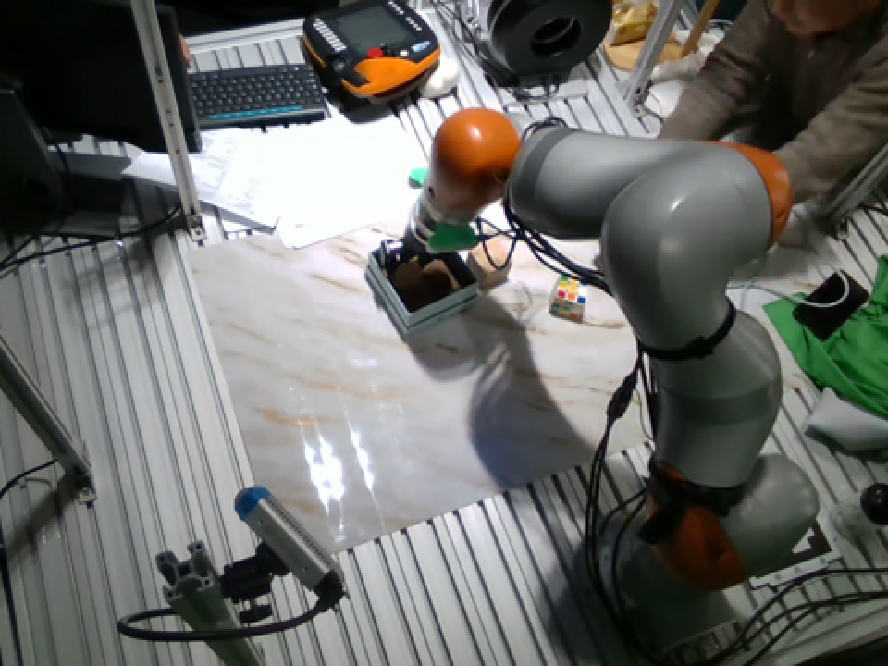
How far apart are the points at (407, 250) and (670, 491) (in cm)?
63.4
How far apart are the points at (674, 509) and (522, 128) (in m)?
0.551
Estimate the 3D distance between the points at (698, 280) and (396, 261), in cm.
70.0
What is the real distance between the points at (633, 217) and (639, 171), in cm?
13.4
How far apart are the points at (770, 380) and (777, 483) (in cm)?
16.4
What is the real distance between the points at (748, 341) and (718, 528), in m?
0.219
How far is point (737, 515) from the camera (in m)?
0.938
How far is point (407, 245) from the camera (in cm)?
139.3
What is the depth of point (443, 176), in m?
1.161
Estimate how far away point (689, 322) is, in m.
0.844
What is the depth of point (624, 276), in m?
0.840
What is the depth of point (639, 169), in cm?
93.5
